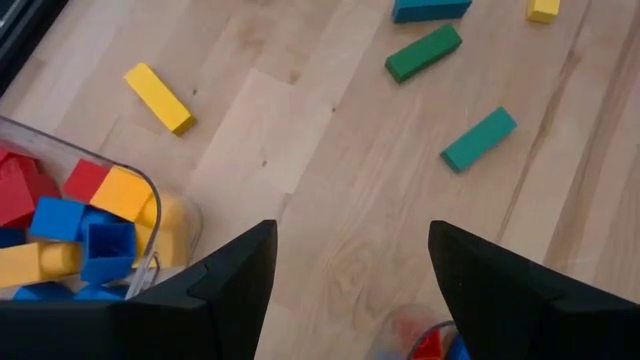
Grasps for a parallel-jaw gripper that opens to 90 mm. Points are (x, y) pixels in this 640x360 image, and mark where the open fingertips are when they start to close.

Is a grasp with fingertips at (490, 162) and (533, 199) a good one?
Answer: No

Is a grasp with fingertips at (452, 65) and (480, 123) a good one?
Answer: No

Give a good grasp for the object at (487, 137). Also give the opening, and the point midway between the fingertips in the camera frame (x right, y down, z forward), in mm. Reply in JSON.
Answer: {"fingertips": [[460, 122], [495, 163]], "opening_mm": 51, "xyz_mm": [149, -39, 310]}

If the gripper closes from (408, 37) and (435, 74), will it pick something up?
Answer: Yes

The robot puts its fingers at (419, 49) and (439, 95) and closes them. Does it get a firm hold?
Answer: No

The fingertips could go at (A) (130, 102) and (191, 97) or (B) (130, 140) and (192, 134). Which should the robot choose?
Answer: A

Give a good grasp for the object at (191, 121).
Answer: [[144, 116], [181, 85]]

